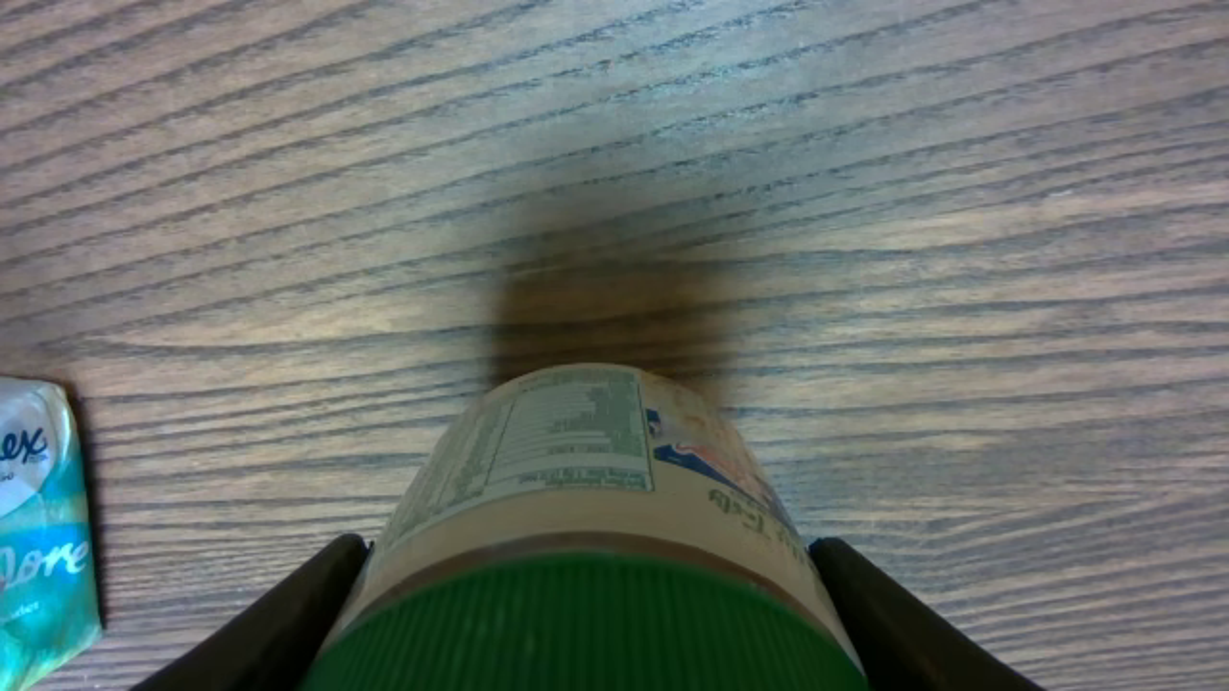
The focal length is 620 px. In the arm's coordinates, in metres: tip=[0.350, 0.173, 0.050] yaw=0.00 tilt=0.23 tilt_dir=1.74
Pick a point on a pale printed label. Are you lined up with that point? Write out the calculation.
Pale printed label: pixel (567, 452)
Spot straight below the gripper: (618, 439)
Gap right in the picture ≈ -0.005 m
Gap up in the picture ≈ 0.023 m (measured in the arm's xy plane; from this camera angle, the point appears below the landing spot)
Picture right, in the arm's axes = (cos(yaw), sin(yaw)) = (cos(0.00), sin(0.00)) = (1.000, 0.000)
Picture up, in the arm's axes = (-sin(yaw), cos(yaw)) = (0.000, 1.000)
Move = gap right × picture right + gap up × picture up = -0.005 × (1.000, 0.000) + 0.023 × (0.000, 1.000) = (-0.005, 0.023) m
Target = tip + move = (0.350, 0.173) + (-0.005, 0.023) = (0.345, 0.196) m
Length of the move = √((-0.005)² + 0.023²) = 0.024 m
Lined up (within 0.02 m)? 0.024 ≥ 0.02, so no
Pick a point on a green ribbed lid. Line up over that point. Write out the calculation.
Green ribbed lid: pixel (575, 634)
Spot straight below the gripper: (618, 439)
Gap right in the picture ≈ -0.001 m
Gap up in the picture ≈ 0.016 m (measured in the arm's xy plane; from this camera angle, the point appears below the landing spot)
Picture right, in the arm's axes = (cos(yaw), sin(yaw)) = (cos(0.00), sin(0.00)) = (1.000, 0.000)
Picture up, in the arm's axes = (-sin(yaw), cos(yaw)) = (0.000, 1.000)
Move = gap right × picture right + gap up × picture up = -0.001 × (1.000, 0.000) + 0.016 × (0.000, 1.000) = (-0.001, 0.016) m
Target = tip + move = (0.350, 0.173) + (-0.001, 0.016) = (0.349, 0.189) m
Length of the move = √((-0.001)² + 0.016²) = 0.016 m
Lined up before moving (within 0.02 m)? 0.016 < 0.02, so yes
